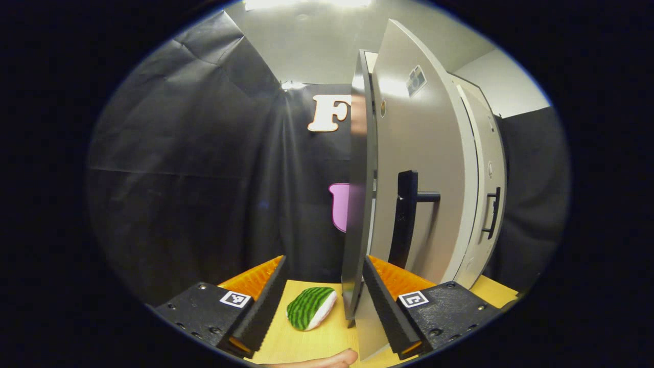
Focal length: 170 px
Query: Point to a green striped plush, then give the depth in centimeters.
Result: (310, 306), 41 centimeters
Query: What's the range from the camera to the spot at (236, 167)? [centimeters] Just the number.
Result: 50
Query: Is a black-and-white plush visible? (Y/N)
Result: N
